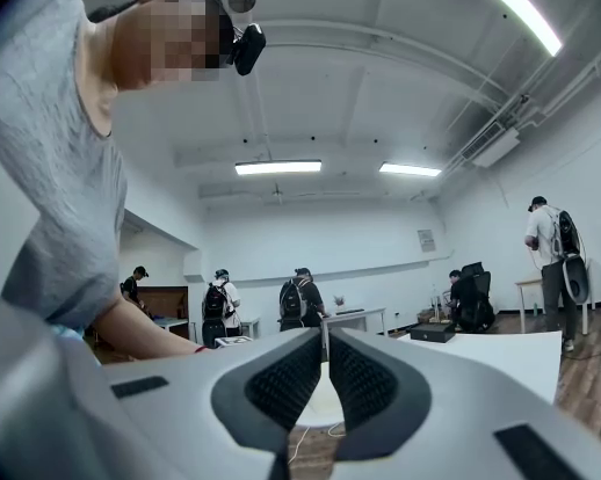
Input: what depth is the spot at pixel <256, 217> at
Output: The camera is separated from the spot at pixel <256, 217> by 3.58 meters.
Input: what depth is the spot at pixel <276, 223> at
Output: The camera is separated from the spot at pixel <276, 223> by 3.55 meters.
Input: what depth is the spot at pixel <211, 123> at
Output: The camera is separated from the spot at pixel <211, 123> by 2.08 meters.
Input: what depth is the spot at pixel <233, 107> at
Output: The camera is separated from the spot at pixel <233, 107> by 1.90 meters.
